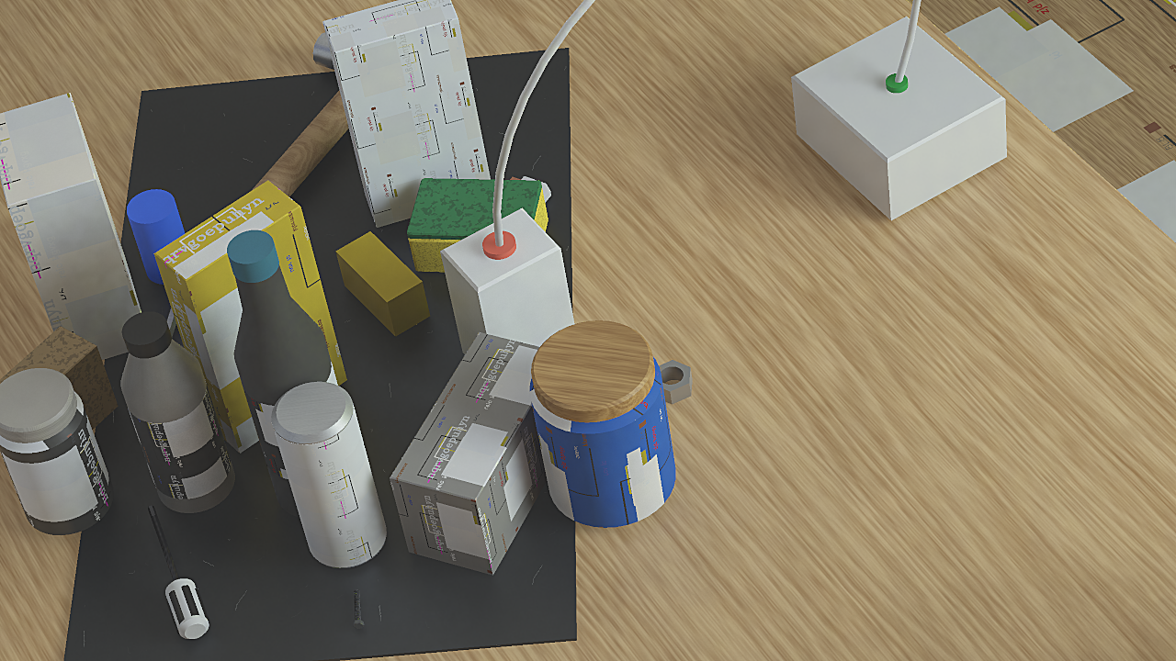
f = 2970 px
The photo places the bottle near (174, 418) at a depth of 6.4 ft.
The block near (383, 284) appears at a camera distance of 6.9 ft.
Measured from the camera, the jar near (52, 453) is 6.4 ft away.
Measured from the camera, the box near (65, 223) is 6.7 ft away.
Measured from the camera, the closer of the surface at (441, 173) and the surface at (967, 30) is the surface at (441, 173).
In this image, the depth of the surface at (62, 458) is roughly 6.4 ft.
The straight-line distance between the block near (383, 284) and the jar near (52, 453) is 0.9 ft.
